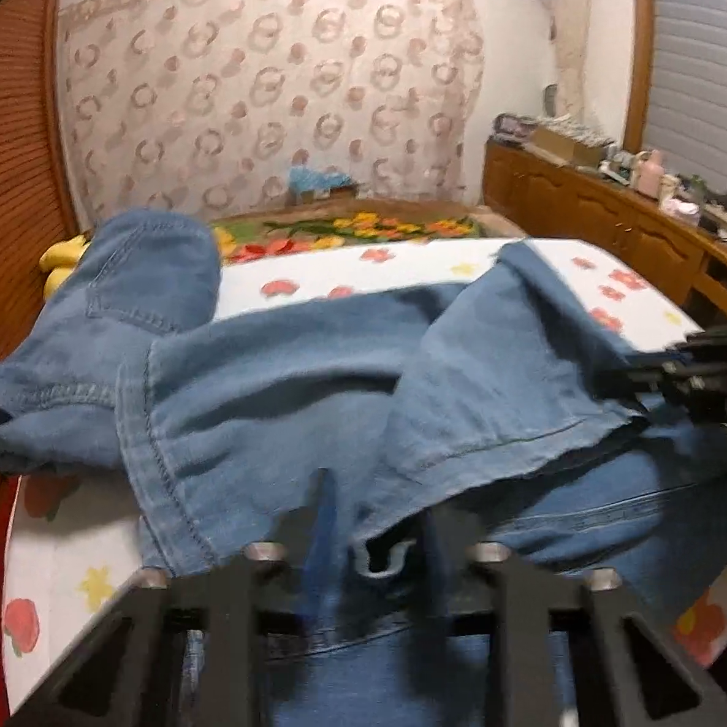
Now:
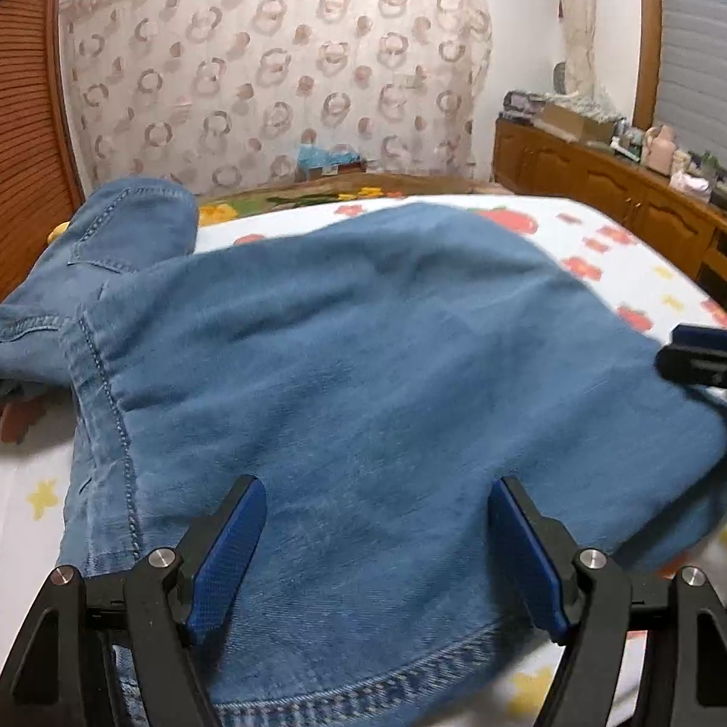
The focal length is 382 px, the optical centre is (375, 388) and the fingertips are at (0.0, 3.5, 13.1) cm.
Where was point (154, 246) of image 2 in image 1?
[180, 293]
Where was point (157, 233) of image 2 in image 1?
[183, 278]
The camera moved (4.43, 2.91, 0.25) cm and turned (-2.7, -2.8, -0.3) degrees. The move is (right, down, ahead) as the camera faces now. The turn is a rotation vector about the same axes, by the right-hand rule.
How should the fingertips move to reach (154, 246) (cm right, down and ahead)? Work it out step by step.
In image 1: (180, 293)
Lens distortion: too large to triangulate
Depth ≈ 23.6 cm
Right of the camera ≈ -16.6 cm
Down from the camera ≈ -10.6 cm
Offset = (right, down, depth) - fingertips = (-16.6, -10.6, 23.6) - (0.0, 3.5, 13.1) = (-16.6, -14.1, 10.5) cm
Is that point where the fingertips would close? no
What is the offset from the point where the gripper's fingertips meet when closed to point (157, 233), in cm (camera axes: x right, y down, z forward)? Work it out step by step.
In image 1: (183, 278)
Lens distortion: too large to triangulate
Depth ≈ 24.7 cm
Right of the camera ≈ -17.2 cm
Down from the camera ≈ -12.3 cm
Offset = (right, down, depth) - fingertips = (-17.2, -12.3, 24.7) - (0.0, 3.5, 13.1) = (-17.2, -15.8, 11.6) cm
Is that point where the fingertips would close? no
